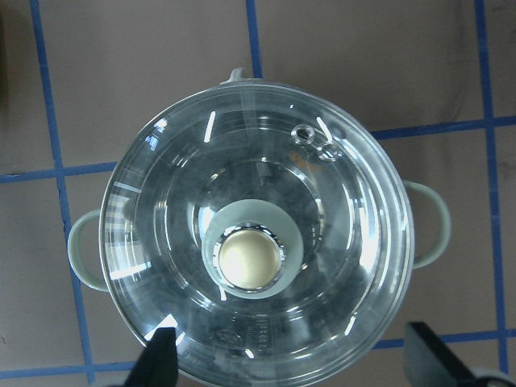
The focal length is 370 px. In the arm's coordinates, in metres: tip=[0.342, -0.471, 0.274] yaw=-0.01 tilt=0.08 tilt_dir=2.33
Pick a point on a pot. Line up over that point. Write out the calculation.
Pot: pixel (255, 214)
Where the gripper would land: (286, 276)
Gap right in the picture ≈ -0.020 m
Gap up in the picture ≈ 0.042 m
Picture right, in the arm's axes = (cos(yaw), sin(yaw)) = (cos(-0.01), sin(-0.01)) = (1.000, -0.010)
Picture up, in the arm's axes = (-sin(yaw), cos(yaw)) = (0.010, 1.000)
Move = gap right × picture right + gap up × picture up = -0.020 × (1.000, -0.010) + 0.042 × (0.010, 1.000) = (-0.020, 0.042) m
Goal = tip + move = (0.342, -0.471) + (-0.020, 0.042) = (0.322, -0.429) m
Length of the move = √((-0.020)² + 0.042²) = 0.047 m
Lined up before the move (within 0.02 m)? 0.047 ≥ 0.02, so no
